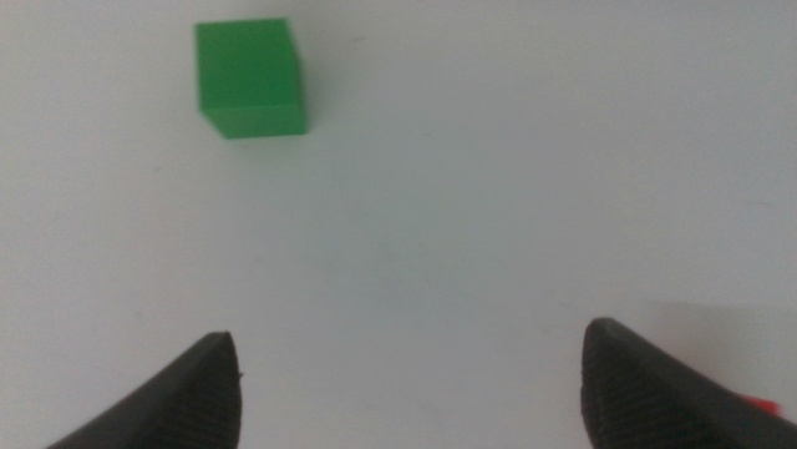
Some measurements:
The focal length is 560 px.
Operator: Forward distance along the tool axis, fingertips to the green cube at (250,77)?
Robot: 8.6 inches
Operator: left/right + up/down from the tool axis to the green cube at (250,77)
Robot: 3.3 inches to the left, 1.2 inches up
